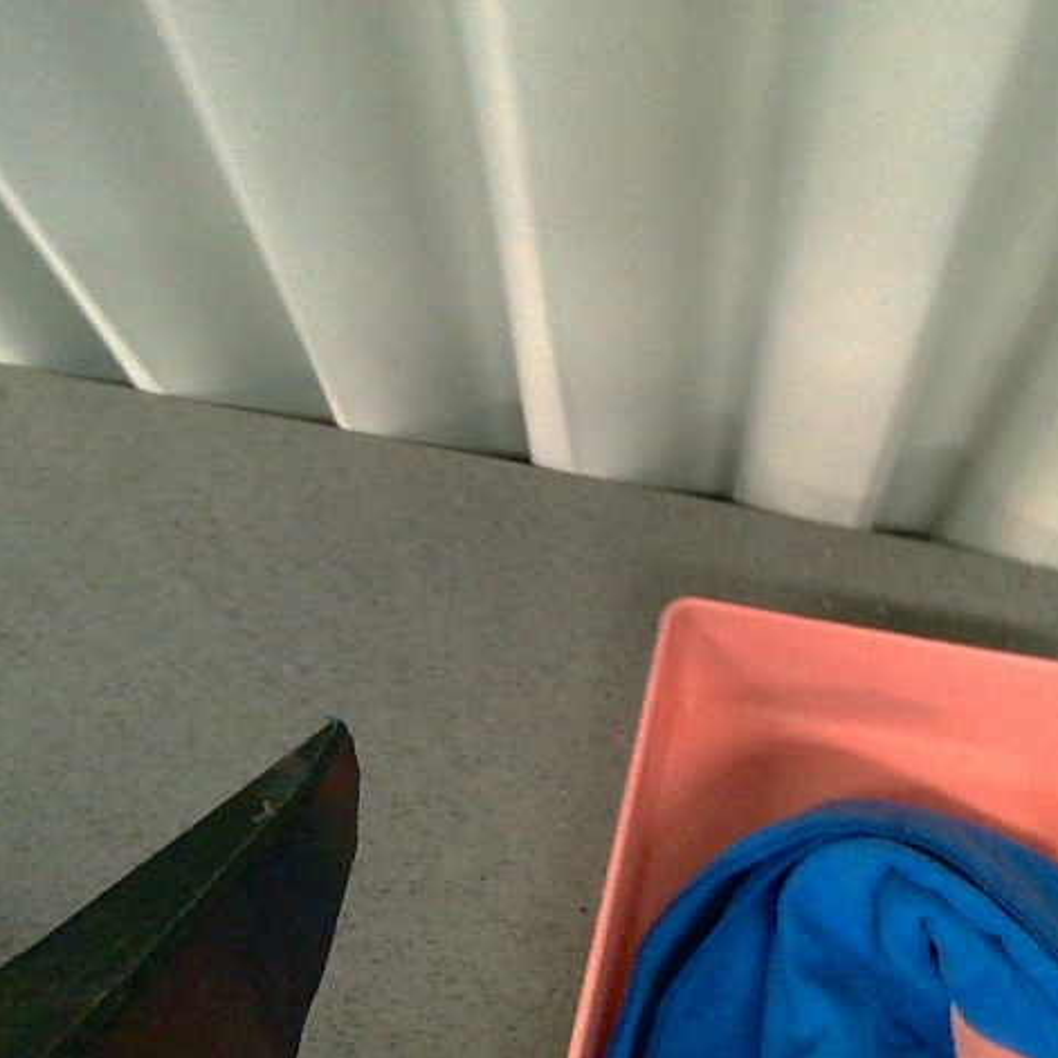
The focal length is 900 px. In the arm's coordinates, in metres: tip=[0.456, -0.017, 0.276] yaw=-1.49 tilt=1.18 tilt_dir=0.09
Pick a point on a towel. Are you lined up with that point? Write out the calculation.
Towel: pixel (881, 955)
Where the gripper would land if lowered vertically: below the picture
Error right in the picture ≈ 0.096 m
Error up in the picture ≈ 0.053 m
Picture right, in the arm's axes = (cos(yaw), sin(yaw)) = (cos(-1.49), sin(-1.49)) = (0.081, -0.997)
Picture up, in the arm's axes = (-sin(yaw), cos(yaw)) = (0.997, 0.081)
Move = error right × picture right + error up × picture up = 0.096 × (0.081, -0.997) + 0.053 × (0.997, 0.081) = (0.061, -0.091) m
Goal = tip + move = (0.456, -0.017) + (0.061, -0.091) = (0.517, -0.108) m
Length of the move = √(0.061² + (-0.091)²) = 0.110 m
Lined up (within 0.02 m)? 0.110 ≥ 0.02, so no
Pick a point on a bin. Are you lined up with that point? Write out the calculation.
Bin: pixel (823, 708)
Where the gripper would land if lowered vertically: below the picture
Error right in the picture ≈ 0.091 m
Error up in the picture ≈ 0.191 m
Picture right, in the arm's axes = (cos(yaw), sin(yaw)) = (cos(-1.49), sin(-1.49)) = (0.081, -0.997)
Picture up, in the arm's axes = (-sin(yaw), cos(yaw)) = (0.997, 0.081)
Move = error right × picture right + error up × picture up = 0.091 × (0.081, -0.997) + 0.191 × (0.997, 0.081) = (0.198, -0.075) m
Goal = tip + move = (0.456, -0.017) + (0.198, -0.075) = (0.654, -0.092) m
Length of the move = √(0.198² + (-0.075)²) = 0.212 m
Lined up (within 0.02 m)? 0.212 ≥ 0.02, so no
